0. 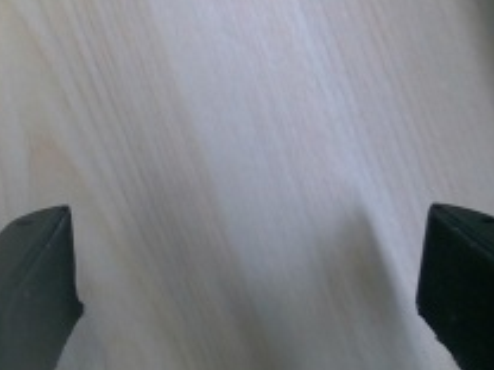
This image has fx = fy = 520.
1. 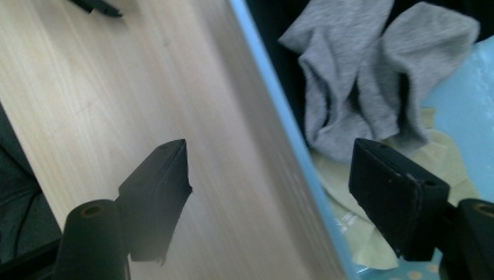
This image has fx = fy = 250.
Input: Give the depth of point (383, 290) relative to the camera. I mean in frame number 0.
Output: 12.7 cm.
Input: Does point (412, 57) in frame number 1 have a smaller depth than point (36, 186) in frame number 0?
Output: Nope.
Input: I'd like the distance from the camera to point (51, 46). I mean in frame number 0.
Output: 12.7 cm.
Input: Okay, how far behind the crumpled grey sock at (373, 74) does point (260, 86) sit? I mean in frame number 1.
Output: 4.1 cm.
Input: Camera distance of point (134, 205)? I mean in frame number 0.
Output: 12.5 cm.
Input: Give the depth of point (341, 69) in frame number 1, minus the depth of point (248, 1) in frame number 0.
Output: 3.3 cm.
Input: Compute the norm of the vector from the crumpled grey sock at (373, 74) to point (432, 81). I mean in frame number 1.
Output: 3.3 cm.
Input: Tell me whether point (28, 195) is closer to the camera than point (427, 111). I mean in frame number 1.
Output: Nope.
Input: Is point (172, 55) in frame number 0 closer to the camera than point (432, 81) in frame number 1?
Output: Yep.
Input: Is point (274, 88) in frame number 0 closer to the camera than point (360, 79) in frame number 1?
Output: Yep.
